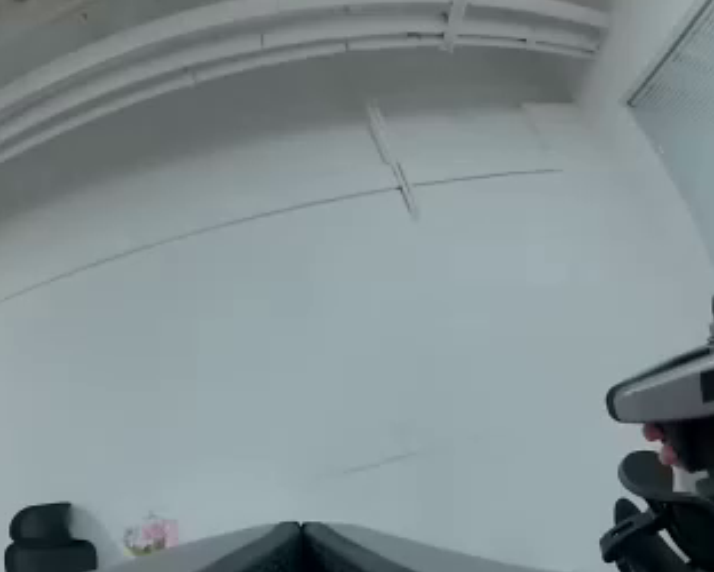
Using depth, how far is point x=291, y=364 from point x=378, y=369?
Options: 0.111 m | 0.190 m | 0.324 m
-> 0.324 m
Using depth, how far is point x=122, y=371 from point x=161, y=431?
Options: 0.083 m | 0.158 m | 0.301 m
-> 0.301 m
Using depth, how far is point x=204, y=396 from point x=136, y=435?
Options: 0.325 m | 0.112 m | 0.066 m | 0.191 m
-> 0.325 m
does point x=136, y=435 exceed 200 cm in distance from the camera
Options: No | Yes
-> No
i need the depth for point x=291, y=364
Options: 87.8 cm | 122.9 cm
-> 122.9 cm
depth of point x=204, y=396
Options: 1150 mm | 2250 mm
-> 1150 mm
